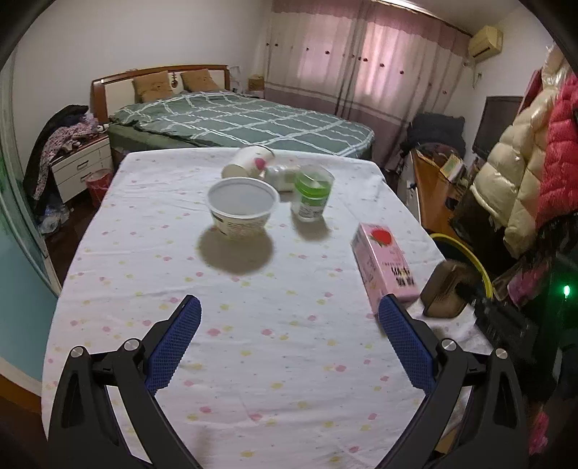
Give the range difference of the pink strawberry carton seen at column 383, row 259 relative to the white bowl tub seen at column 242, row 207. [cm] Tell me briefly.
Close to -6.7 centimeters.
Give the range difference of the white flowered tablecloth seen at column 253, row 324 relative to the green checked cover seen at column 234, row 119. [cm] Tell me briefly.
Close to -127.9 centimeters.
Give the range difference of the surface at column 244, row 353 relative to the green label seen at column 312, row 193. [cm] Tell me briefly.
Close to -13.3 centimeters.
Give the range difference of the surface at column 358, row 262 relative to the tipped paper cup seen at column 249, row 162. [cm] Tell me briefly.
Close to -6.2 centimeters.
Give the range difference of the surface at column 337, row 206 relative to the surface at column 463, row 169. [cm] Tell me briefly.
Close to -92.1 centimeters.
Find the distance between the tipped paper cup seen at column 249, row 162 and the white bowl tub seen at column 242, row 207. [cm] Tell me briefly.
Best guess: 8.8 centimeters.
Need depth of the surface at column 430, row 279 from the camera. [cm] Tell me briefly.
About 19.1 centimeters from the camera.
